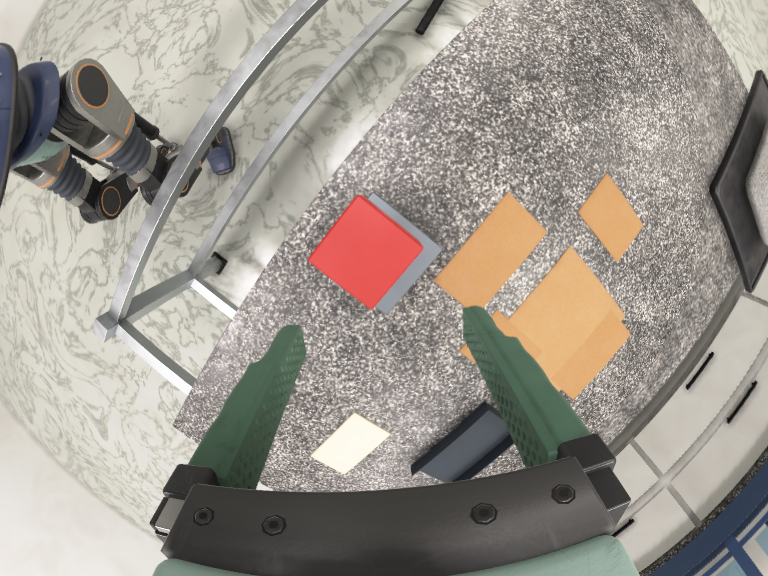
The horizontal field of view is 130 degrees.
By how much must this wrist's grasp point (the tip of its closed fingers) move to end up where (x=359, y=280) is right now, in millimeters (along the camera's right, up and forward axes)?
(-17, 27, 73)

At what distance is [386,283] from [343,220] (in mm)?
54

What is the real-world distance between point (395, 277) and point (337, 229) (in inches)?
2.09

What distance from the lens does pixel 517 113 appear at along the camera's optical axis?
1.521 ft

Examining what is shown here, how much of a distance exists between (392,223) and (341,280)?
54 millimetres

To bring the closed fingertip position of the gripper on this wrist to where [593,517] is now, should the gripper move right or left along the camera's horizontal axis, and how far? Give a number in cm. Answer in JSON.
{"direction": "right", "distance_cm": 3.6}

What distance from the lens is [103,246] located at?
1207mm

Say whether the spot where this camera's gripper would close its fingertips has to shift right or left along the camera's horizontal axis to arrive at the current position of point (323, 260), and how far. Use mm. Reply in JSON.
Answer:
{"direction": "left", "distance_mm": 42}

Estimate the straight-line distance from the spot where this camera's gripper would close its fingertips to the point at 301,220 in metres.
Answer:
0.387

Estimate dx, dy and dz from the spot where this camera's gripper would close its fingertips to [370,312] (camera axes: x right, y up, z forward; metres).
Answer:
(-0.022, -0.019, 0.388)

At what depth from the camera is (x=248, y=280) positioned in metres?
1.275

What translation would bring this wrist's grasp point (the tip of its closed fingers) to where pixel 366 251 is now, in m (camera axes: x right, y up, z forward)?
(-0.012, 0.047, 0.068)

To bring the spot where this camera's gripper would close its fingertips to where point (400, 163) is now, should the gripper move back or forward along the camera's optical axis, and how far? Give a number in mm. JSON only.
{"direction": "forward", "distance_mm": 320}

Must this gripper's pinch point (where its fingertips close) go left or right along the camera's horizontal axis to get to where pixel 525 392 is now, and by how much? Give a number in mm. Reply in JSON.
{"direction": "right", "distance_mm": 44}

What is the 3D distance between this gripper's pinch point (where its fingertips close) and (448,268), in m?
0.384

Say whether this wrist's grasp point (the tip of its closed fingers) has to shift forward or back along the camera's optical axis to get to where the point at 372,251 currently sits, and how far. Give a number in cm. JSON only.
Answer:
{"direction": "forward", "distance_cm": 6.8}

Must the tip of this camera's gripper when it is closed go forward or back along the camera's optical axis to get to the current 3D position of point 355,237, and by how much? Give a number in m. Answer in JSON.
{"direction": "forward", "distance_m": 0.065}

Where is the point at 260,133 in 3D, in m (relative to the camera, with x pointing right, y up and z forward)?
(-0.461, 0.577, 1.112)

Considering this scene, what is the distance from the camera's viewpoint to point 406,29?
100.6 cm

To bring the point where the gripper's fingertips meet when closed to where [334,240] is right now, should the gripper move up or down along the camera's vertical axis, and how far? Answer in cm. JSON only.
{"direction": "up", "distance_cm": 5.5}
